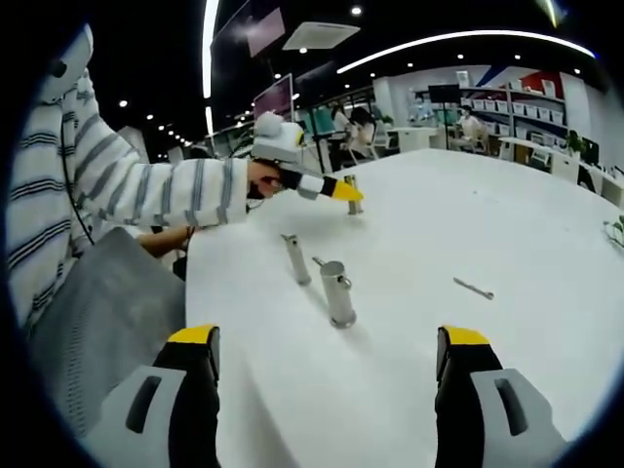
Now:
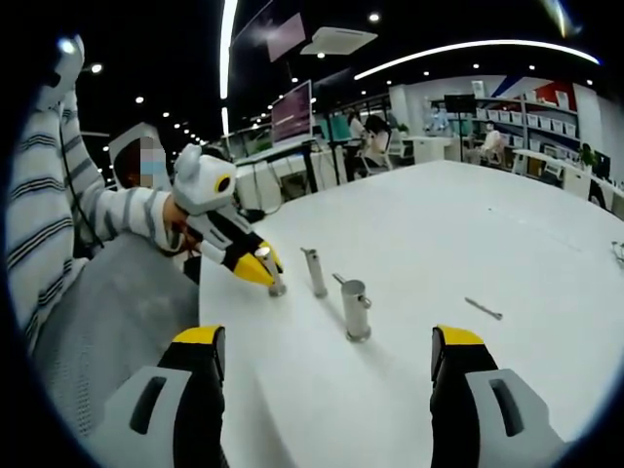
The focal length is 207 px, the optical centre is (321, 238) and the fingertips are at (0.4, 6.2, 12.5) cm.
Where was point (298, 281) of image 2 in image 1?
[280, 268]
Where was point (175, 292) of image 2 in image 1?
[163, 290]
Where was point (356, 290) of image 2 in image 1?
[335, 270]
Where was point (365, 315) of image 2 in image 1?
[347, 298]
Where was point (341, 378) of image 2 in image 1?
[327, 366]
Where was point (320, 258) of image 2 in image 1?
[300, 244]
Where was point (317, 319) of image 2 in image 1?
[301, 306]
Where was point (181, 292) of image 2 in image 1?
[170, 289]
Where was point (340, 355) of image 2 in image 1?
[326, 341]
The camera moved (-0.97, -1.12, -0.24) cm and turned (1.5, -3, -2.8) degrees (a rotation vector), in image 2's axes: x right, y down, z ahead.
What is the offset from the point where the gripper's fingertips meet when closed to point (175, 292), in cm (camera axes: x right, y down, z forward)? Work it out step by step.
In image 1: (163, 290)
Lens distortion: too large to triangulate
Depth by eye: about 24.8 cm
Right of the camera: about -22.2 cm
Down from the camera: about 8.1 cm
Offset = (right, down, depth) - fingertips = (-22.2, 8.1, 24.8) - (0.4, 6.2, 12.5) = (-22.6, 1.9, 12.3) cm
Between the fingers? no
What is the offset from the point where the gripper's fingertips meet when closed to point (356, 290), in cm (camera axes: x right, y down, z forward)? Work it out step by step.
In image 1: (335, 270)
Lens distortion: too large to triangulate
Depth by eye: about 15.5 cm
Right of the camera = (x - centre x) * depth / focal length = (356 - 321) * 15.5 / 207 = 2.6 cm
Down from the camera = (y - centre y) * depth / focal length = (290 - 238) * 15.5 / 207 = 3.9 cm
Offset = (right, down, depth) - fingertips = (2.6, 3.9, 15.5) - (0.4, 6.2, 12.5) = (2.2, -2.3, 3.0) cm
Between the fingers? no
